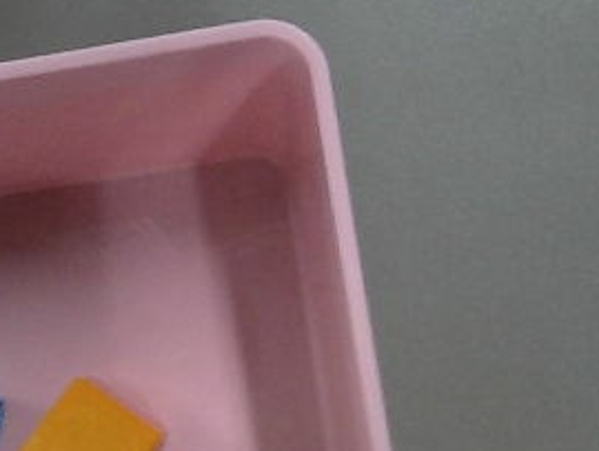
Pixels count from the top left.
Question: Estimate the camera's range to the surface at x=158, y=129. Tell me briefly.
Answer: Approximately 29.7 cm.

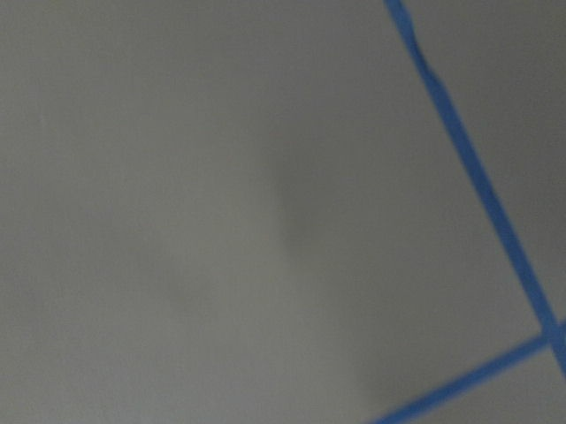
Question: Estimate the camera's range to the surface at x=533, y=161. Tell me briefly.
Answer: Approximately 25.3 cm.

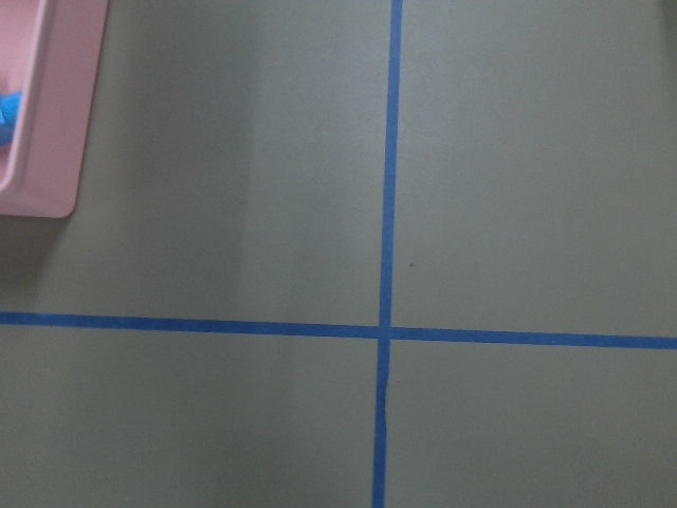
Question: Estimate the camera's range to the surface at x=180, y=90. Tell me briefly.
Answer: Approximately 41.8 cm.

